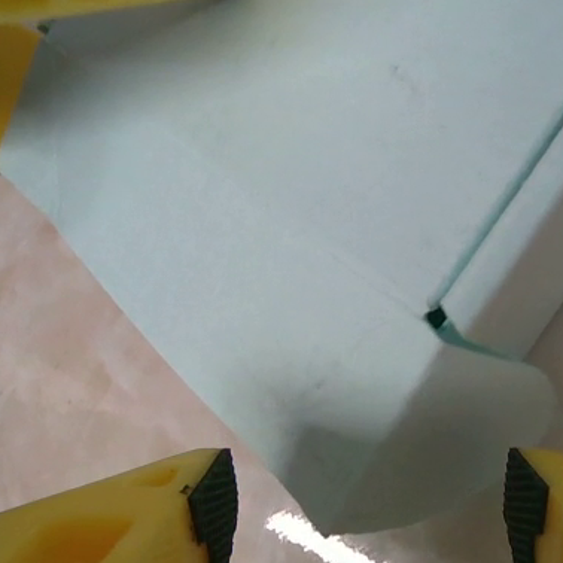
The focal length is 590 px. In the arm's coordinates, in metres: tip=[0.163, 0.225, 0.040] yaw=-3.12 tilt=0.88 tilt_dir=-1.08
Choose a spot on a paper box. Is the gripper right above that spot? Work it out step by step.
Paper box: at (343, 176)
Where the gripper would land: (372, 477)
Gap right in the picture ≈ 0.000 m
Gap up in the picture ≈ 0.049 m
Picture right, in the arm's axes = (cos(yaw), sin(yaw)) = (cos(-3.12), sin(-3.12)) = (-1.000, -0.022)
Picture up, in the arm's axes = (-sin(yaw), cos(yaw)) = (0.022, -1.000)
Move = gap right × picture right + gap up × picture up = 0.000 × (-1.000, -0.022) + 0.049 × (0.022, -1.000) = (0.001, -0.049) m
Goal = tip + move = (0.163, 0.225) + (0.001, -0.049) = (0.164, 0.176) m
Distance to move = √(0.001² + (-0.049)²) = 0.049 m
Lined up (within 0.02 m)? 0.049 ≥ 0.02, so no
